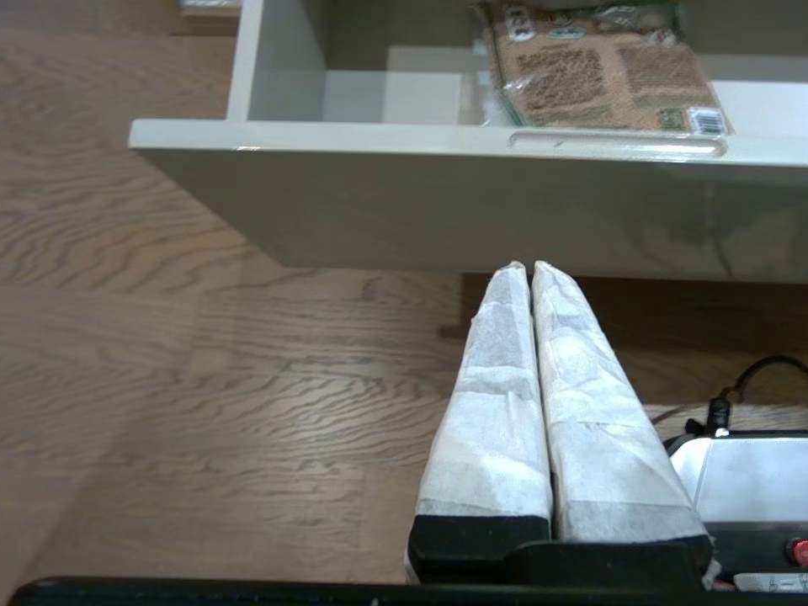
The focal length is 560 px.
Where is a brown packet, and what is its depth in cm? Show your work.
Position in the image: (597, 68)
Edges: (491, 68), (701, 67)
Size in the image = sqrt((701 - 491)^2 + (68 - 67)^2) = 210 px
Physical size: about 19.0 cm
Depth = focal length * physical size / size in the image = 560 * 19.0 / 210 = 50.7 cm
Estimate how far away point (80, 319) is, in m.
0.931
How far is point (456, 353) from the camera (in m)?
0.910
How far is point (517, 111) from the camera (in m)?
0.481
